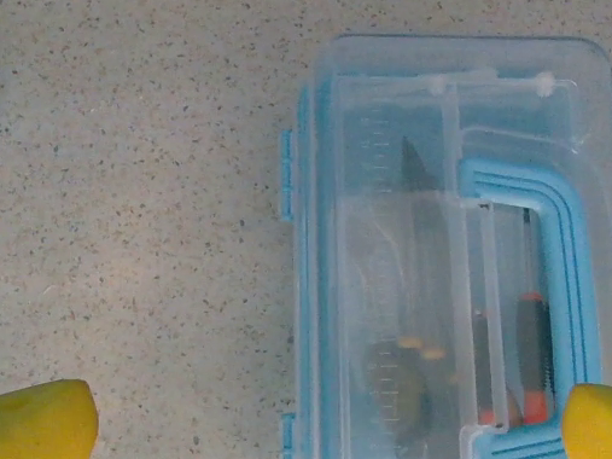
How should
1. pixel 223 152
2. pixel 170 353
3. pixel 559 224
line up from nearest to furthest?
pixel 559 224, pixel 170 353, pixel 223 152

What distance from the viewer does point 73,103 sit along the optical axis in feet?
1.09

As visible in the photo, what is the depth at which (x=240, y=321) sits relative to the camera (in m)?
0.31

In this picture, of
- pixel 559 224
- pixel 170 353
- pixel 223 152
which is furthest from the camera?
pixel 223 152

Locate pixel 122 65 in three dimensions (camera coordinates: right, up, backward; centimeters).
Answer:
(-13.0, 11.6, -33.7)

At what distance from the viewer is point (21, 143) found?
326mm

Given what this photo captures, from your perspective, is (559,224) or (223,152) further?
(223,152)

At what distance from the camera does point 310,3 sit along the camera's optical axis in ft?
1.15

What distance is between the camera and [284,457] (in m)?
0.29

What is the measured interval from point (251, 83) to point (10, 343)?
234mm

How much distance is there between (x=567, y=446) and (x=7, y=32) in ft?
1.34

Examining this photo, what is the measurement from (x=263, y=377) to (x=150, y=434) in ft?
0.26

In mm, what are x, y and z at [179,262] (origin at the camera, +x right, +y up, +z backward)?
(-84, -22, -313)

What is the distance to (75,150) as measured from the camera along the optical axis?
0.33 metres

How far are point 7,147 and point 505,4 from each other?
37.5 cm

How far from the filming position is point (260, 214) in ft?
1.05

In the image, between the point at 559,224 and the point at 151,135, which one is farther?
the point at 151,135

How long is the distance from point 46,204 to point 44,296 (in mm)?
61

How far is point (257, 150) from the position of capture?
1.075 ft

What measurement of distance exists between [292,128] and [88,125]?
0.463 ft

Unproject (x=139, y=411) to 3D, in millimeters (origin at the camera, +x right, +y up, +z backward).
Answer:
(-105, -115, -296)

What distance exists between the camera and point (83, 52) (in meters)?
0.34
